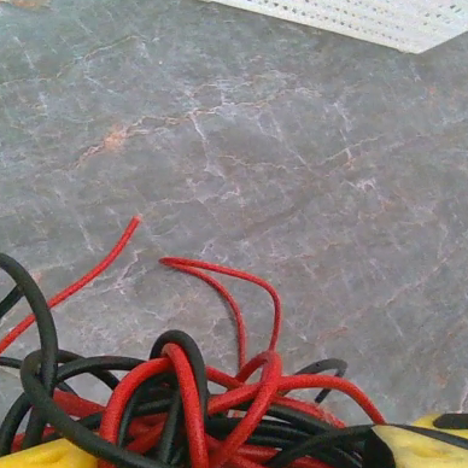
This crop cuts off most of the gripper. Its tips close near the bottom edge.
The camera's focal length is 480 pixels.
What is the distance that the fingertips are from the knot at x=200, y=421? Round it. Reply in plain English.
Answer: Right now, the knot at x=200, y=421 is 1 centimeter from the gripper tips.
